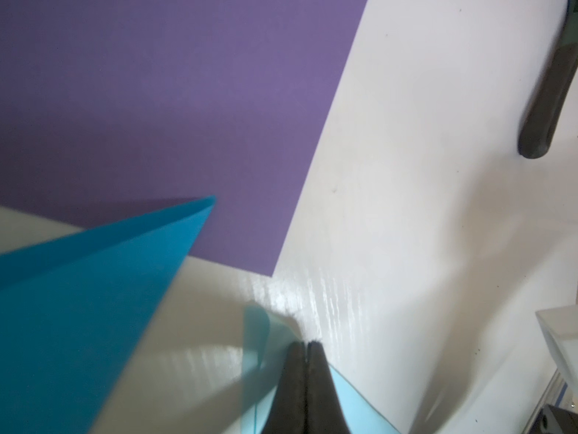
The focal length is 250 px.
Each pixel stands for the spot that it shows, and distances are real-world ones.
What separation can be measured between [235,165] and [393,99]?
0.08 metres

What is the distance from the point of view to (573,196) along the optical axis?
0.970 feet

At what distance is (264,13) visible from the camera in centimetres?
7.7

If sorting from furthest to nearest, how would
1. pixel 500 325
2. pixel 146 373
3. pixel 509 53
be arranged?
pixel 500 325, pixel 509 53, pixel 146 373

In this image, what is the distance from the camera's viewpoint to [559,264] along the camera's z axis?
0.30 meters

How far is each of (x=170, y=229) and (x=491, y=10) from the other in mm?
213

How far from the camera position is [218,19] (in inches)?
2.79

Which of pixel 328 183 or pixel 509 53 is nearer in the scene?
pixel 328 183

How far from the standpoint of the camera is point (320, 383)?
0.07 m

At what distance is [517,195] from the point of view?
0.645 feet

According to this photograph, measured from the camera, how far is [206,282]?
0.08 meters

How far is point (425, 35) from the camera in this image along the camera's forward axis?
4.53 inches

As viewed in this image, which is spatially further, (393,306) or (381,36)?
(393,306)

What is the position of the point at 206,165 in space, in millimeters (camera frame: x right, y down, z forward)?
(-24, -14, 74)

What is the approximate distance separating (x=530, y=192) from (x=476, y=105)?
0.435 ft

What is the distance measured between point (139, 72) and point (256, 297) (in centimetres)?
6.9

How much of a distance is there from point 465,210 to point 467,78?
2.95 inches

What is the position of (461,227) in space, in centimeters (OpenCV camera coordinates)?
(11.2, 0.6, 15.3)

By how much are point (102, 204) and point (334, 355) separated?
101mm

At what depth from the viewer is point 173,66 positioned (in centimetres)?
6.7

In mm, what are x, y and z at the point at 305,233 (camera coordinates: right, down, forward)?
(7, 6, 95)

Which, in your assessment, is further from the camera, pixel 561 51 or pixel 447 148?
pixel 561 51

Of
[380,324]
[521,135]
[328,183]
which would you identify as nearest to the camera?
[328,183]
